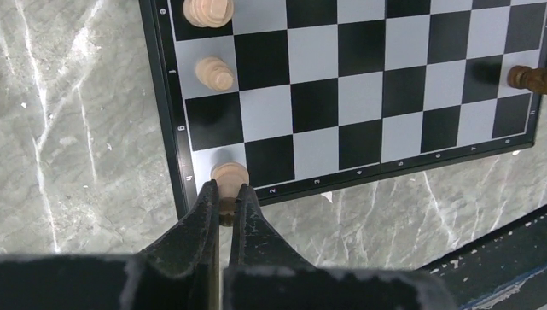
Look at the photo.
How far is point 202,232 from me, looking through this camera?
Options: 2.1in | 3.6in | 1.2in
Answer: 3.6in
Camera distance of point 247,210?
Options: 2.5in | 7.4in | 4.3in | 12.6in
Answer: 4.3in
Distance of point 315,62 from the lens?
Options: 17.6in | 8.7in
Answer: 8.7in
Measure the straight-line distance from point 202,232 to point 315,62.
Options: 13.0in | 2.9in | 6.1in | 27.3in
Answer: 6.1in
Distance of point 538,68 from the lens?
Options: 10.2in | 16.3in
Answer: 10.2in
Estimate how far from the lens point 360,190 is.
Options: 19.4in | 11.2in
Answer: 11.2in
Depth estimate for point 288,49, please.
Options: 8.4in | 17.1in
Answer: 8.4in
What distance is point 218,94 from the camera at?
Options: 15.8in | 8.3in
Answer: 8.3in
